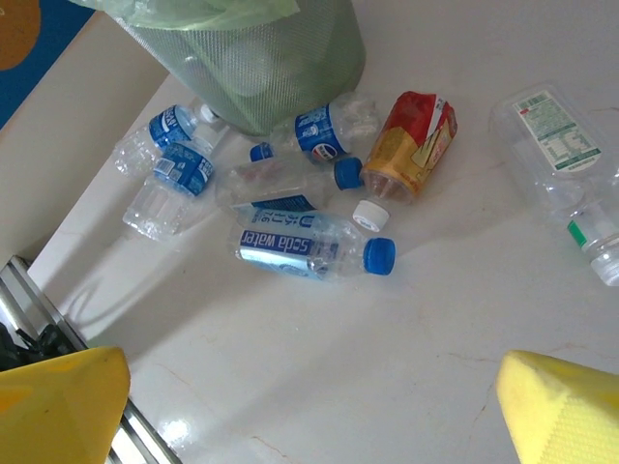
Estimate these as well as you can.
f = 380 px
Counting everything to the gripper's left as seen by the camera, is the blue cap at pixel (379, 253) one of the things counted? no
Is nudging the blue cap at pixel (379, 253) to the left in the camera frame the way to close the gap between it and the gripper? yes
